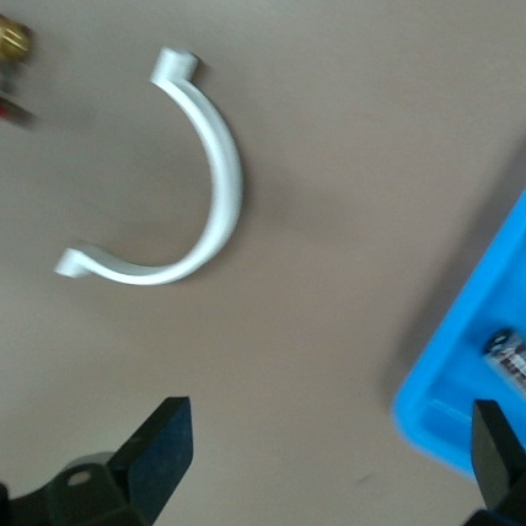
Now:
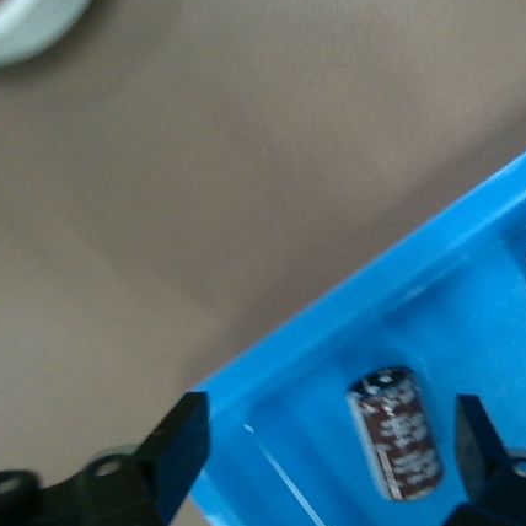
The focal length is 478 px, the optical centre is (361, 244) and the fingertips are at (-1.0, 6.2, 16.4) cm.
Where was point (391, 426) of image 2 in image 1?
[515, 362]
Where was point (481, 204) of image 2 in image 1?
[511, 231]
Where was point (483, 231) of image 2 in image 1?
[519, 243]
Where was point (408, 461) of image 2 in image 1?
out of view
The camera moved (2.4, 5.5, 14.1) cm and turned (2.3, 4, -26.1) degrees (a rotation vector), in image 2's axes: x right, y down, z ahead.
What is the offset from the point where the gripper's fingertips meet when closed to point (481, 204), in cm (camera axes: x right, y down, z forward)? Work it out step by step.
Same point in image 1: (511, 231)
Lens distortion: small
With the camera's turn undone = (511, 231) rotated by (-2.3, -4, 26.1) degrees = (463, 308)
Shift in y = 308 - 204 = 104 px
Pixels from centre = 308 - 244 = 64 px
Depth = (focal length * move down - pixels from centre * move ahead) / shift = (478 * 5.5 - 64 * 14.1) / 104 = (2629 - 902.4) / 104 = 1726.6 / 104 = 16.6 cm
Right of the camera = (x - centre x) * depth / focal length = (481 - 361) * 16.6 / 478 = 4.2 cm
Down from the camera = (y - centre y) * depth / focal length = (204 - 244) * 16.6 / 478 = -1.4 cm
From the fingertips = (right, down, depth) - fingertips = (4.2, -1.4, 16.6) - (-1.0, 6.2, 16.4) = (5.2, -7.6, 0.2) cm
Between the fingers? no
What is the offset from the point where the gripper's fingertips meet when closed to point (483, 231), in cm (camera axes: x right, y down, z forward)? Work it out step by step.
Same point in image 1: (519, 243)
Lens distortion: small
With the camera's turn undone = (519, 243) rotated by (-2.3, -4, 26.1) degrees = (465, 323)
Shift in y = 323 - 231 = 92 px
Pixels from centre = 323 - 244 = 79 px
Depth = (focal length * move down - pixels from centre * move ahead) / shift = (478 * 5.5 - 79 * 14.1) / 92 = (2629 - 1113.9) / 92 = 1515.1 / 92 = 16.5 cm
Right of the camera = (x - centre x) * depth / focal length = (483 - 361) * 16.5 / 478 = 4.2 cm
Down from the camera = (y - centre y) * depth / focal length = (231 - 244) * 16.5 / 478 = -0.4 cm
From the fingertips = (right, down, depth) - fingertips = (4.2, -0.4, 16.5) - (-1.0, 6.2, 16.4) = (5.2, -6.6, 0.1) cm
Between the fingers? no
